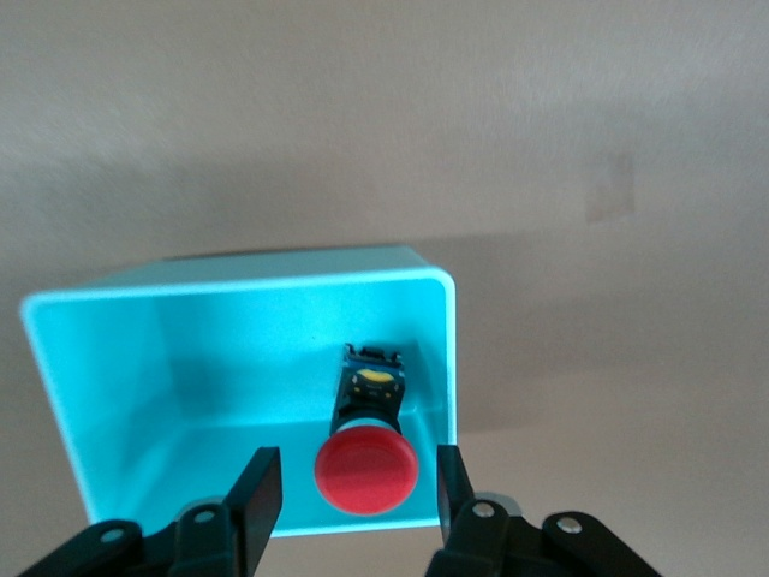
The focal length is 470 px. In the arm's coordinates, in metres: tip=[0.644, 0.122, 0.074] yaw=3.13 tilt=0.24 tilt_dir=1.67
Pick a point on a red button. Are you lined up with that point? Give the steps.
Red button: at (367, 465)
Spot straight below the gripper: (359, 466)
Error right in the picture ≈ 0.003 m
Error up in the picture ≈ 0.000 m
Picture right, in the arm's axes = (cos(yaw), sin(yaw)) = (cos(3.13), sin(3.13)) = (-1.000, 0.012)
Picture up, in the arm's axes = (-sin(yaw), cos(yaw)) = (-0.012, -1.000)
Move = error right * picture right + error up * picture up = 0.003 * (-1.000, 0.012) + 0.000 * (-0.012, -1.000) = (-0.003, 0.000) m
Target = tip + move = (0.644, 0.122) + (-0.003, 0.000) = (0.641, 0.122) m
Distance to move = sqrt((-0.003)^2 + 0.000^2) = 0.003 m
Lined up (within 0.02 m)? 0.003 < 0.02, so yes
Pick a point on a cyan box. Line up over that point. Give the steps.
Cyan box: at (183, 366)
Spot straight below the gripper: (359, 466)
Error right in the picture ≈ -0.090 m
Error up in the picture ≈ 0.005 m
Picture right, in the arm's axes = (cos(yaw), sin(yaw)) = (cos(3.13), sin(3.13)) = (-1.000, 0.012)
Picture up, in the arm's axes = (-sin(yaw), cos(yaw)) = (-0.012, -1.000)
Move = error right * picture right + error up * picture up = -0.090 * (-1.000, 0.012) + 0.005 * (-0.012, -1.000) = (0.090, -0.006) m
Target = tip + move = (0.644, 0.122) + (0.090, -0.006) = (0.734, 0.116) m
Distance to move = sqrt(0.090^2 + (-0.006)^2) = 0.090 m
Lined up before moving (within 0.02 m)? 0.090 >= 0.02, so no
